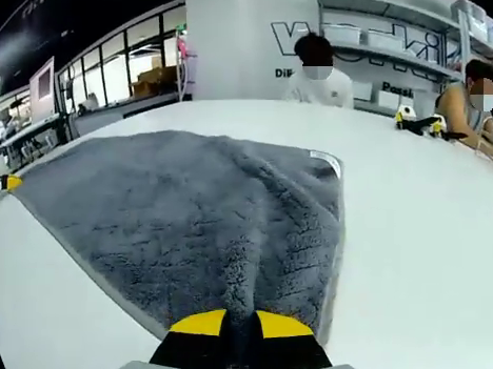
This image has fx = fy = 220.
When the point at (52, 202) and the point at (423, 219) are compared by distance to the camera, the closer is the point at (423, 219).
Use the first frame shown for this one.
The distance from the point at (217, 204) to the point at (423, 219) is two hundred twenty-seven millimetres.
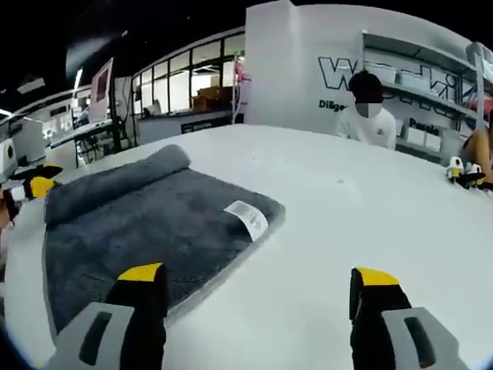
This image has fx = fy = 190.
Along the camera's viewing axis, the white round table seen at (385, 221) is two hundred eighteen millimetres out.
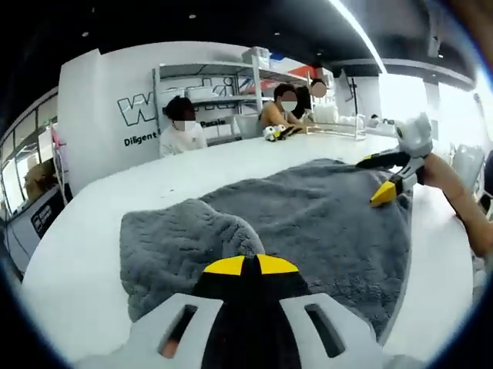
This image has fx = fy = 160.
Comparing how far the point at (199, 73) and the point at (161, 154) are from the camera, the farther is the point at (199, 73).
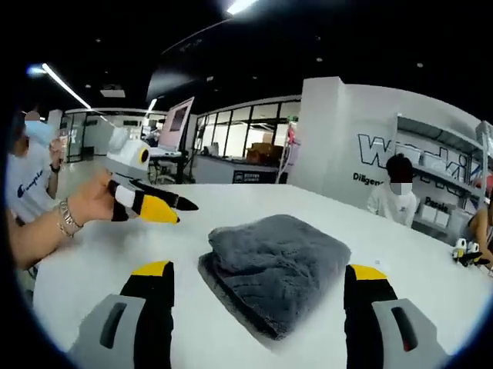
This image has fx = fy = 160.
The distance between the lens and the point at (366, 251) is three hundred twenty-two millimetres.
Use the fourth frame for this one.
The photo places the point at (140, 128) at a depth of four thousand two hundred seventy-six millimetres.
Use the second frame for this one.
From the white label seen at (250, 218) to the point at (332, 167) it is three hundred ten millimetres.
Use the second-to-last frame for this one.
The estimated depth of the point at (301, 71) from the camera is three thousand seven hundred fifty-seven millimetres.
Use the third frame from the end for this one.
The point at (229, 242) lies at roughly one hundred ninety millimetres from the camera.
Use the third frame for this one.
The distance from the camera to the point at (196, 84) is two thousand two hundred eighty millimetres.
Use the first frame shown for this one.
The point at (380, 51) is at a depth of one thousand five hundred eighty-three millimetres.
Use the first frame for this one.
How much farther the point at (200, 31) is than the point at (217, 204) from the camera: two thousand one hundred seventy-nine millimetres.
